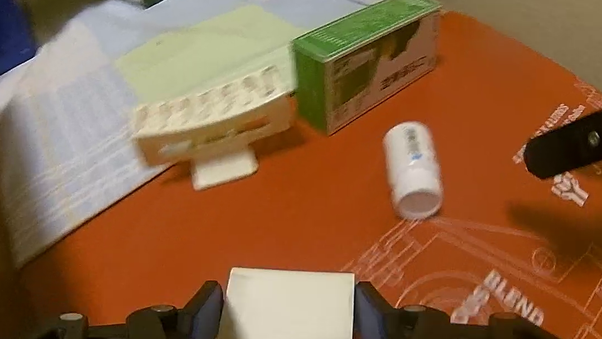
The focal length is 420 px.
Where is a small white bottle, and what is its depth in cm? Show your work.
Location: (411, 165)
Edge pixels: (387, 175), (438, 166)
Size in pixels = √((438 - 387)² + (175 - 166)²) = 52 px
True size ≈ 2.7 cm
Distance = focal length × true size / size in pixels = 420 × 2.7 / 52 = 21.8 cm
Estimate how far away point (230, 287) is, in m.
0.152
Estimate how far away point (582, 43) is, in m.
0.640
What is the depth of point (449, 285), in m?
0.185
